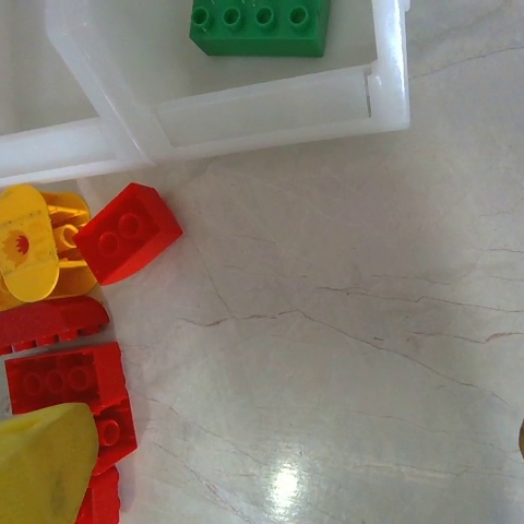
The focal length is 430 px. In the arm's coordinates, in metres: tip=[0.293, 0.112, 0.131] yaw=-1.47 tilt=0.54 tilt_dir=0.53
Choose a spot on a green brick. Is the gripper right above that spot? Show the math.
Green brick: pixel (229, 27)
Where the gripper would land: (366, 341)
Error right in the picture ≈ -0.057 m
Error up in the picture ≈ 0.149 m
Picture right, in the arm's axes = (cos(yaw), sin(yaw)) = (cos(-1.47), sin(-1.47)) = (0.101, -0.995)
Picture up, in the arm's axes = (-sin(yaw), cos(yaw)) = (0.995, 0.101)
Move = error right · picture right + error up · picture up = -0.057 · (0.101, -0.995) + 0.149 · (0.995, 0.101) = (0.142, 0.072) m
Target = tip + move = (0.293, 0.112) + (0.142, 0.072) = (0.435, 0.184) m
Distance to move = √(0.142² + 0.072²) = 0.159 m
Lined up (within 0.02 m)? 0.159 ≥ 0.02, so no
